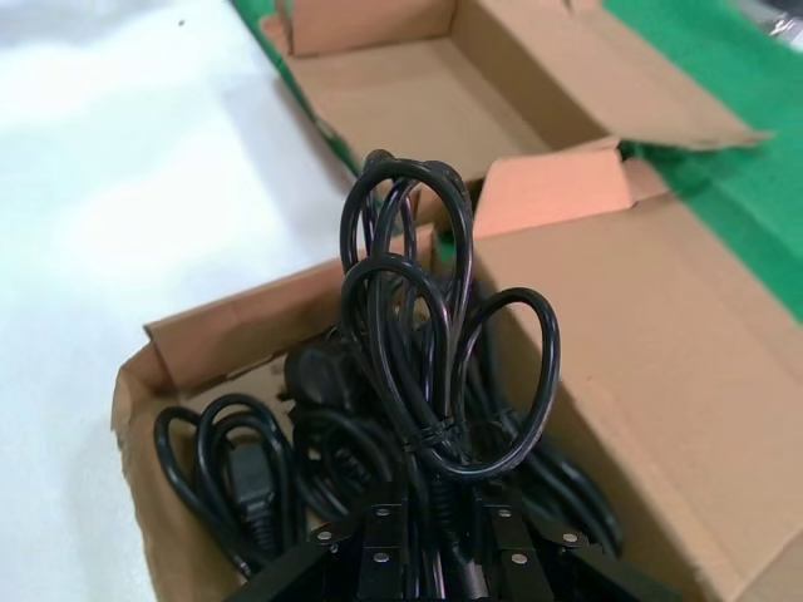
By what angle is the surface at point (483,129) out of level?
~3°.
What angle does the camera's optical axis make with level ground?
~58°.
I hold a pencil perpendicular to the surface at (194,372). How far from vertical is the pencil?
~77°.
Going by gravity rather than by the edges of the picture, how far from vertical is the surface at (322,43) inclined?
~3°.
